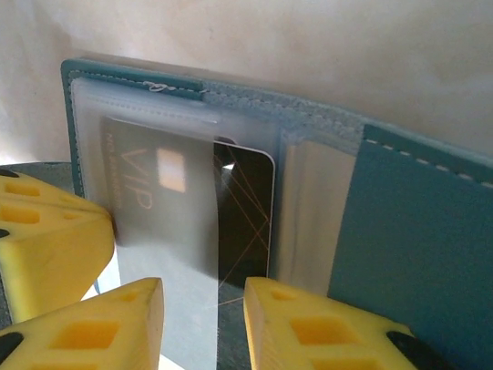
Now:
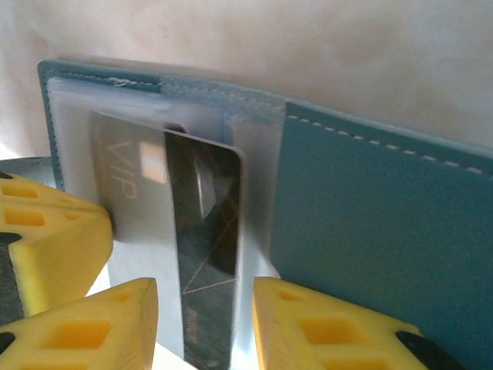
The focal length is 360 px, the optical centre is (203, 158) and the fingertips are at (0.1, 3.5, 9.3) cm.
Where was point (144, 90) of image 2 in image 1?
[184, 97]
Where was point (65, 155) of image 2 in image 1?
[86, 162]
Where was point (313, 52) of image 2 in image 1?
[397, 62]
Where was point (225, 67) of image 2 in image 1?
[282, 75]
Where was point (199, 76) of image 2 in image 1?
[251, 85]
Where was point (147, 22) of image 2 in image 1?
[190, 20]
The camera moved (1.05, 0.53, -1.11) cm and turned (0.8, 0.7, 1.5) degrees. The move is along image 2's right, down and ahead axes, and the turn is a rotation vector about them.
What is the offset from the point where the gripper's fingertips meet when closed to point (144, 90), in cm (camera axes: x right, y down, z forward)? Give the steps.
In image 1: (184, 97)
Lens distortion: small
Without the rotation = (184, 97) rotated by (-0.8, -0.7, -1.5) degrees = (178, 103)
Disparity in x = 178 - 144 = 34 px
Pixels from centre = 178 - 203 = -25 px
Depth = (focal length · move right - pixels from centre · move ahead) / disparity = (360 · 1.05 - (-25) · (-1.11)) / 34 = (378 - 27.75) / 34 = 350.25 / 34 = 10.3 cm
Right of the camera = (x - centre x) · depth / focal length = (144 - 203) · 10.3 / 360 = -1.7 cm
Down from the camera = (y - centre y) · depth / focal length = (90 - 158) · 10.3 / 360 = -1.9 cm
From the fingertips = (right, down, depth) - fingertips = (-1.7, -1.9, 10.3) - (0.1, 3.5, 9.3) = (-1.8, -5.4, 1.0) cm
Between the fingers? no
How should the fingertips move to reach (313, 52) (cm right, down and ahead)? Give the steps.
In image 1: (397, 62)
Lens distortion: small
Without the rotation = (397, 62) rotated by (-0.8, -0.7, -1.5) degrees = (388, 63)
Disparity in x = 388 - 313 = 75 px
Pixels from centre = 388 - 203 = 185 px
Depth = (focal length · move right - pixels from centre · move ahead) / disparity = (360 · 1.05 - 185 · (-1.11)) / 75 = (378 - (-205.35)) / 75 = 583.35 / 75 = 7.8 cm
Right of the camera = (x - centre x) · depth / focal length = (313 - 203) · 7.8 / 360 = 2.4 cm
Down from the camera = (y - centre y) · depth / focal length = (52 - 158) · 7.8 / 360 = -2.3 cm
From the fingertips = (right, down, depth) - fingertips = (2.4, -2.3, 7.8) - (0.1, 3.5, 9.3) = (2.3, -5.8, -1.5) cm
Between the fingers? no
